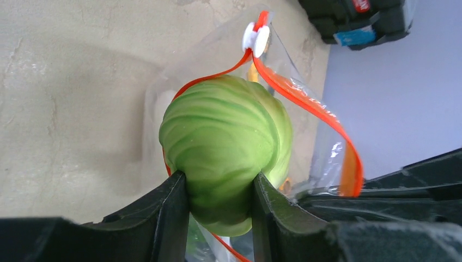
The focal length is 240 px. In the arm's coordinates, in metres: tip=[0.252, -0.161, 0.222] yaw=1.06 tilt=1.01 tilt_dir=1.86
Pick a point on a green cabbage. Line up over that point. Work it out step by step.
Green cabbage: pixel (224, 142)
Spot straight below the gripper: (99, 129)
Gap right in the picture ~ -0.014 m, after correcting for the viewing angle (in raw pixels, the point is right of the landing spot)
Gap up in the picture ~ 0.023 m, after correcting for the viewing angle (in raw pixels, the point is below the landing spot)
Picture right, in the arm's axes = (cos(yaw), sin(yaw)) = (cos(1.06), sin(1.06)) = (0.489, 0.872)
Picture up, in the arm's axes = (-sin(yaw), cos(yaw)) = (-0.872, 0.489)
Move = gap right * picture right + gap up * picture up = -0.014 * (0.489, 0.872) + 0.023 * (-0.872, 0.489) = (-0.027, -0.001) m
Goal = tip + move = (0.252, -0.161) + (-0.027, -0.001) = (0.225, -0.162) m
Length of the move = sqrt((-0.027)**2 + (-0.001)**2) = 0.027 m
Lined up to begin with (within 0.02 m)? 0.027 >= 0.02, so no
